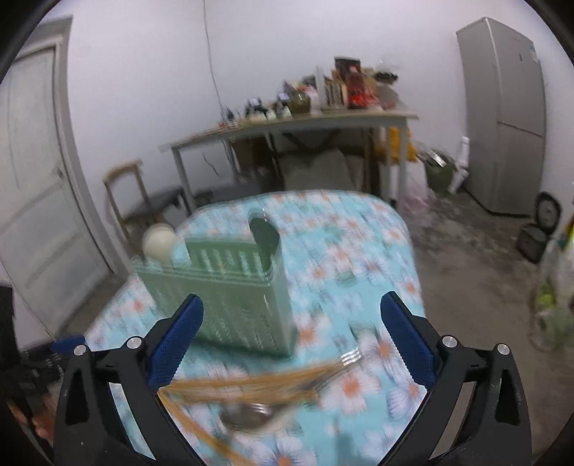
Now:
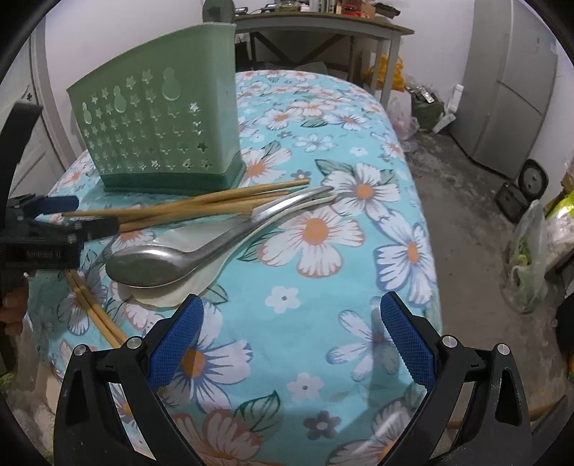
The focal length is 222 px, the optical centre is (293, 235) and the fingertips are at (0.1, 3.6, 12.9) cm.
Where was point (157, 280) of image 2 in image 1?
[255, 422]
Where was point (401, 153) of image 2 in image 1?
[416, 291]
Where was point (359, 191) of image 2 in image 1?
[380, 349]
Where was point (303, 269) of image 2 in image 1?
[344, 410]
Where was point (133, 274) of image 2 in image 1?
[238, 419]
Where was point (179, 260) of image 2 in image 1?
[267, 410]
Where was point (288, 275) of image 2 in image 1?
[336, 414]
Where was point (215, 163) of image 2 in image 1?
[281, 345]
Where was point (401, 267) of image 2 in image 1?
[402, 398]
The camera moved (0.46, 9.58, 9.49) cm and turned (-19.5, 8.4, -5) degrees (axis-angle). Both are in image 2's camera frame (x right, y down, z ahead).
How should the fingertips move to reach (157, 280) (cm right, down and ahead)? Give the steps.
In image 1: (255, 422)
Lens distortion: too large to triangulate
Estimated depth ≈ 11.3 cm
Right of the camera ≈ -8.2 cm
Down from the camera ≈ 2.7 cm
From the fingertips = (right, down, depth) - fingertips = (-8.2, 2.7, 11.3) - (0.1, 3.6, 12.9) = (-8.3, -0.9, -1.6) cm
Between the fingers? no
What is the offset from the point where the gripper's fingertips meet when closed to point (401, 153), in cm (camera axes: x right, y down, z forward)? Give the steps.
In image 1: (416, 291)
Lens distortion: too large to triangulate
Estimated depth ≈ 24.3 cm
Right of the camera ≈ 13.7 cm
Down from the camera ≈ -10.5 cm
From the fingertips = (right, down, depth) - fingertips = (13.7, -10.5, 24.3) - (0.1, 3.6, 12.9) = (13.6, -14.1, 11.4) cm
Between the fingers? no
